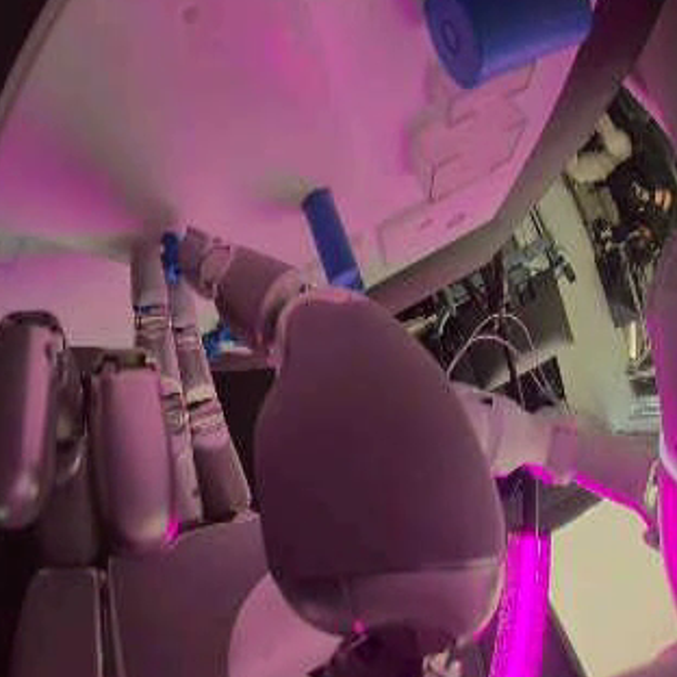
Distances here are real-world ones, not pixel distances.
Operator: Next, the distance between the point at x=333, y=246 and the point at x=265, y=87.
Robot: 6.3 centimetres
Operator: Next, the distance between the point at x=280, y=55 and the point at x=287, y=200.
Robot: 7.4 centimetres
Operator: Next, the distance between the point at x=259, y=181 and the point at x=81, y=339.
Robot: 15.6 centimetres
